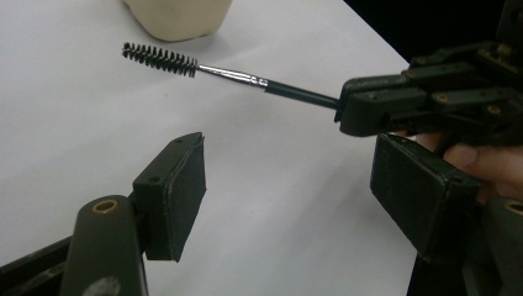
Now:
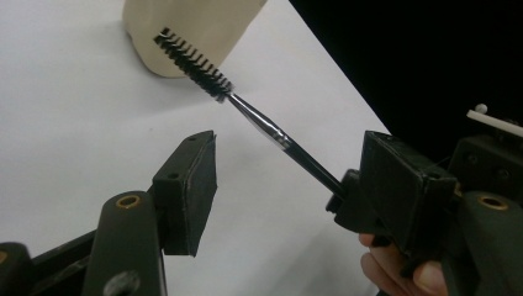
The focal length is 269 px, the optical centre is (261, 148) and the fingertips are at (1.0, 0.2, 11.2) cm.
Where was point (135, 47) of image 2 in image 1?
[134, 15]
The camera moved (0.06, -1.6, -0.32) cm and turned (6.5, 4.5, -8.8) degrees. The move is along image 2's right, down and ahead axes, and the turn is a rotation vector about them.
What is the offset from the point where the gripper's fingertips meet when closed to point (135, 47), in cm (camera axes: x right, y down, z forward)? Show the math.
In image 1: (134, 15)
Lens distortion: small
Corrected for the turn = (134, 15) rotated by (-6.5, -4.5, 8.8) degrees = (134, 28)
Parallax in y = 28 − 47 = -19 px
Pixels from centre = 28 − 148 = -120 px
Depth = (focal length × move down − pixels from centre × move ahead) ÷ parallax = (269 × (-1.6) − (-120) × (-0.32)) ÷ (-19) = (-430.4 − 38.4) ÷ (-19) = -468.8 ÷ (-19) = 24.7 cm
Right of the camera ≈ -11.7 cm
Down from the camera ≈ -9.3 cm
Offset = (right, down, depth) − fingertips = (-11.7, -9.3, 24.7) − (1.0, 0.2, 11.2) = (-12.7, -9.5, 13.5) cm
Between the fingers? no
